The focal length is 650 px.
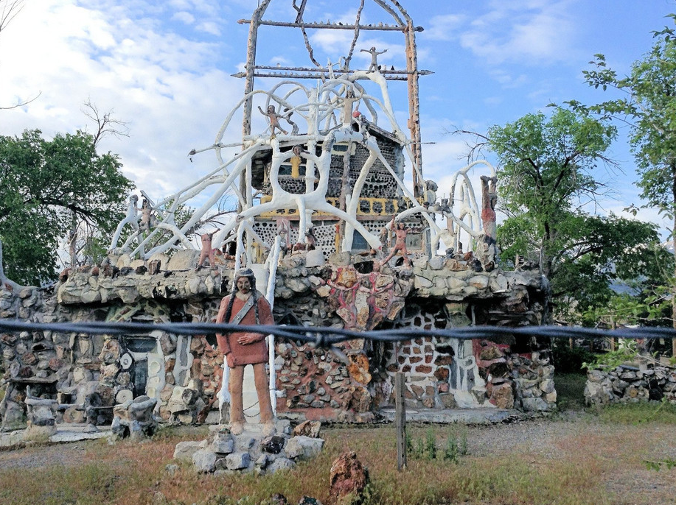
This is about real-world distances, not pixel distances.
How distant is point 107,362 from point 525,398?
318 inches

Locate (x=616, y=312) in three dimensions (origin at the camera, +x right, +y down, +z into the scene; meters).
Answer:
(2.50, 0.54, 5.96)

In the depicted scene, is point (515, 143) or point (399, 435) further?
point (515, 143)

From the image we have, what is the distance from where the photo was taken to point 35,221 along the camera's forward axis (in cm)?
1717

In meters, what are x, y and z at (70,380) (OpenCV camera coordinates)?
(-5.05, 2.43, 12.19)

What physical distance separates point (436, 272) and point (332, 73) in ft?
25.8

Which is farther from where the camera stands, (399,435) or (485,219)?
(485,219)

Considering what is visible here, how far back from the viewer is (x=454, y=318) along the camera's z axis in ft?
43.4

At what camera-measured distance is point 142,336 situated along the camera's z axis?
1236cm

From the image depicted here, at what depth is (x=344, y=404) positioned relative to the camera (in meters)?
11.5

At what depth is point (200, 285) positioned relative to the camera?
1161cm

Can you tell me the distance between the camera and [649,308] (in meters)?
5.71

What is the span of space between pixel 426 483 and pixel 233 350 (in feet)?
9.51

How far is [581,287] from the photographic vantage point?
2134 cm

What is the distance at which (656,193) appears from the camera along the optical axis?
13.5 meters

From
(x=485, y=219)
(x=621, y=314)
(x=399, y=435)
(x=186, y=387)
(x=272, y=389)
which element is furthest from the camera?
(x=485, y=219)

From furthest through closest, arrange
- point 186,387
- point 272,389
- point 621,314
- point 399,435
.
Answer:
point 186,387 > point 272,389 > point 399,435 > point 621,314

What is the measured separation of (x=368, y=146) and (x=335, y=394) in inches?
245

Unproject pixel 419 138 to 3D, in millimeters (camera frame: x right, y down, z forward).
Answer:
(2604, -3691, 21154)

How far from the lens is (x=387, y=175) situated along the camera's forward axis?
62.9ft

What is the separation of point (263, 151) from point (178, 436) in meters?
11.0

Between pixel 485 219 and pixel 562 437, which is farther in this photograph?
pixel 485 219

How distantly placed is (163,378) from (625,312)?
8.73 metres
